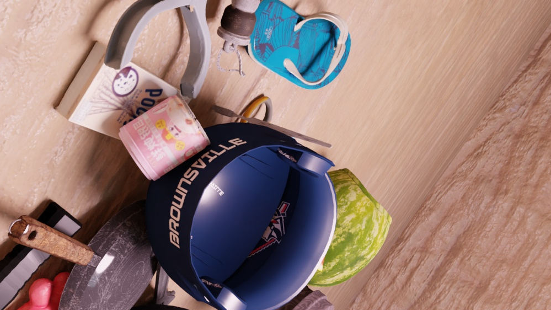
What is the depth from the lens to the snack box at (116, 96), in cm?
55.4
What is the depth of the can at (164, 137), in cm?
53.9
